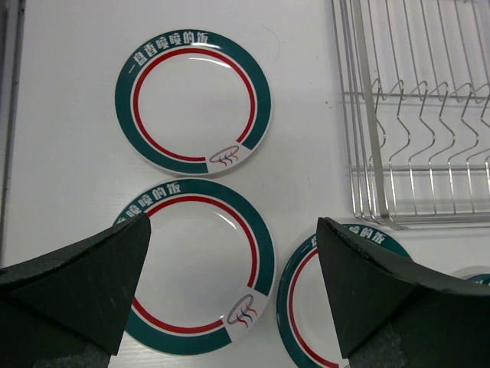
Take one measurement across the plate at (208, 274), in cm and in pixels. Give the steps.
Physical span ≈ 20.0 cm
Edge pixels: (189, 178), (206, 351)
Span in the image = √((206 - 189)² + (351 - 178)²) = 174 px
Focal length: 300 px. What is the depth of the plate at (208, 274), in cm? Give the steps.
Depth = focal length · physical span / span in the image = 300 · 20.0 / 174 = 34.5 cm
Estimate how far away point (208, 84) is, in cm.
40.3
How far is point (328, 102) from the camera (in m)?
0.425
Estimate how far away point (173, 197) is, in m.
0.364
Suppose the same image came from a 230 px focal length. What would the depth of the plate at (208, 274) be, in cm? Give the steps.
Depth = focal length · physical span / span in the image = 230 · 20.0 / 174 = 26.4 cm
